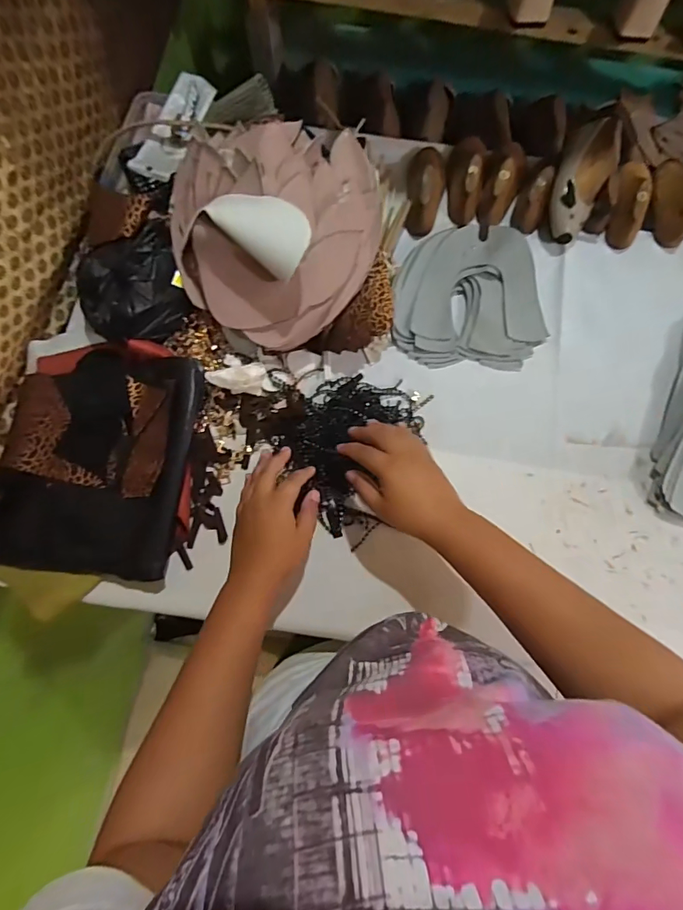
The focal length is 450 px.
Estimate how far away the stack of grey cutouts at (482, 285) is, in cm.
57.0
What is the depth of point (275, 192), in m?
0.439
